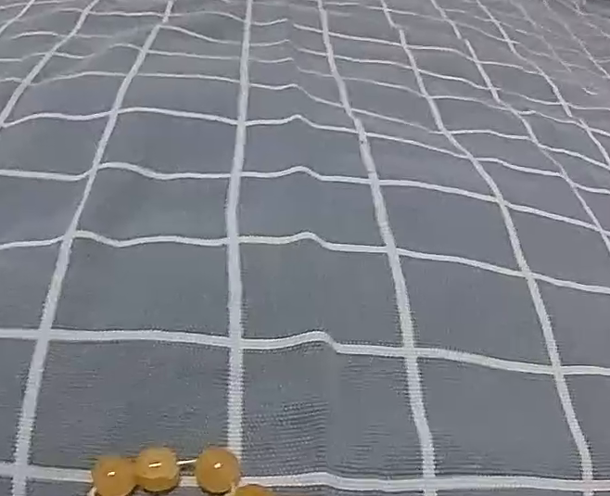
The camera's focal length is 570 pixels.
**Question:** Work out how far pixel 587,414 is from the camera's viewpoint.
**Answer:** 14.6 cm

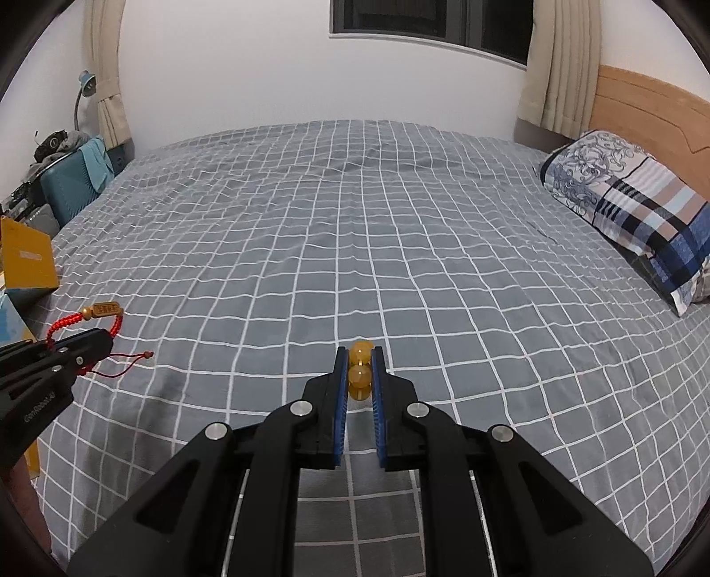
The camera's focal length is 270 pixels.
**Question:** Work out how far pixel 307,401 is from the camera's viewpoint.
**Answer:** 7.9 cm

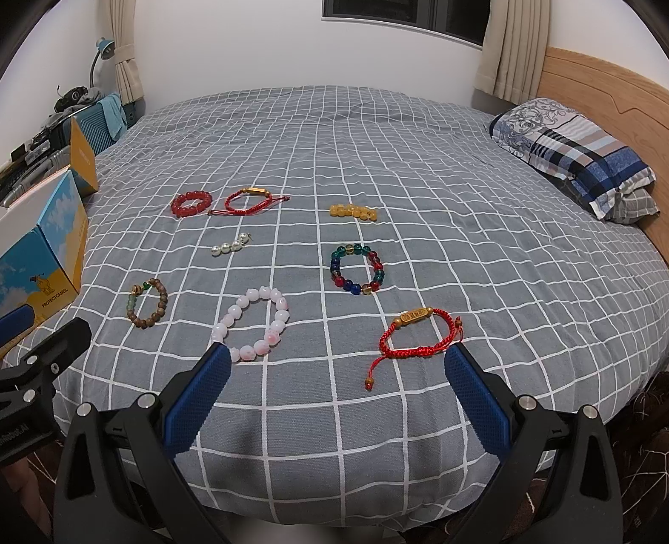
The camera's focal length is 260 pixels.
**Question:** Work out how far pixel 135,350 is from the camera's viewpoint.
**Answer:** 17.9 cm

